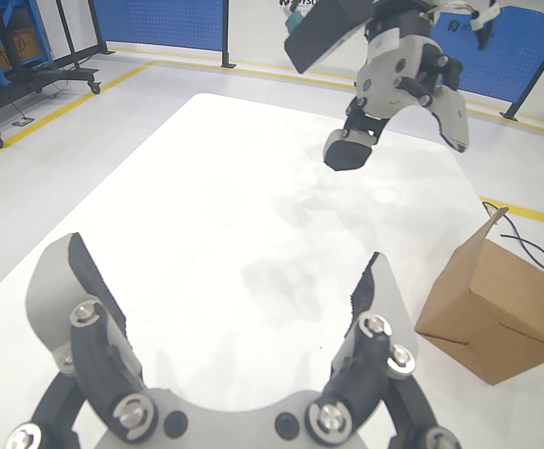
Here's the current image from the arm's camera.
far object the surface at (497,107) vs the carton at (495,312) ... surface at (497,107)
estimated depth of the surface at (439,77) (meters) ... 0.24
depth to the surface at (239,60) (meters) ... 2.90
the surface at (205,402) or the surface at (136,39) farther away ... surface at (136,39)
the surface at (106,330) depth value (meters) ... 0.07
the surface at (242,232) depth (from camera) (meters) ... 0.33
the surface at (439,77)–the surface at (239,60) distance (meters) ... 3.18
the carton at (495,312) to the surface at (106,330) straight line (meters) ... 0.27
